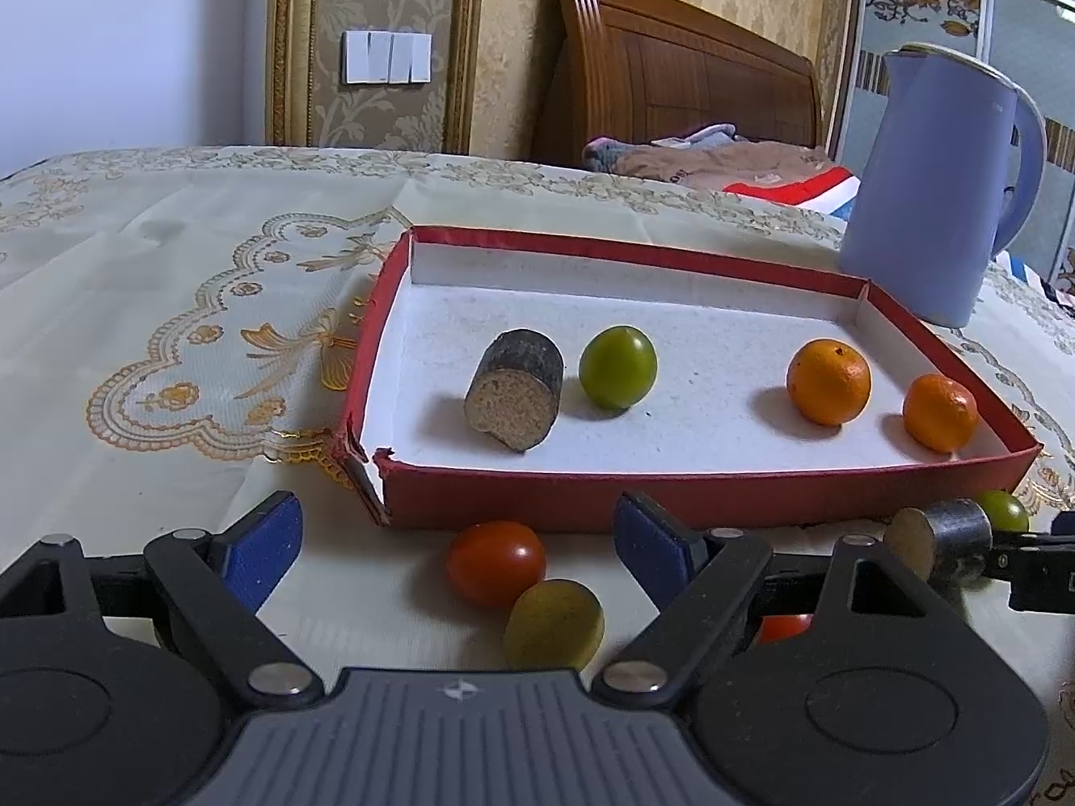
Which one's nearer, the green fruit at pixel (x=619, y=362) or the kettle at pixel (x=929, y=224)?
The green fruit is closest.

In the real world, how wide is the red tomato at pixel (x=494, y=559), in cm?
2.7 cm

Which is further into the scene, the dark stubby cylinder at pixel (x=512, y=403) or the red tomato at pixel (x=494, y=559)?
Looks like the dark stubby cylinder.

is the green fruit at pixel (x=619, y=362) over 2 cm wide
Yes.

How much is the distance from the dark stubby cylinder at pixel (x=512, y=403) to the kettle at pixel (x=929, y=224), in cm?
Around 42.3 cm.

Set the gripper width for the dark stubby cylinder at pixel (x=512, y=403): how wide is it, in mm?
Looks like 32 mm.

